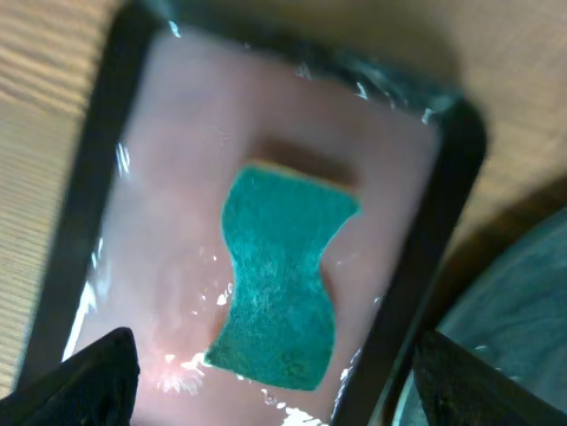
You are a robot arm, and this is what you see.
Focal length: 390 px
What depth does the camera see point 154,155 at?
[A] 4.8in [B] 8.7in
B
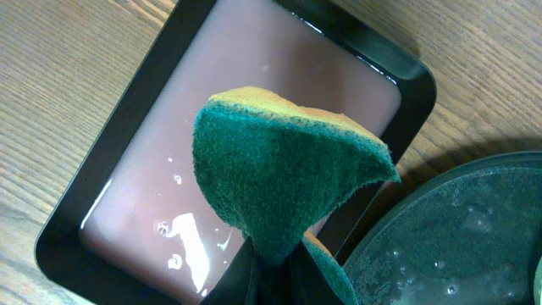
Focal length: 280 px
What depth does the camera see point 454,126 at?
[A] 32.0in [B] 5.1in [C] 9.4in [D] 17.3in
C
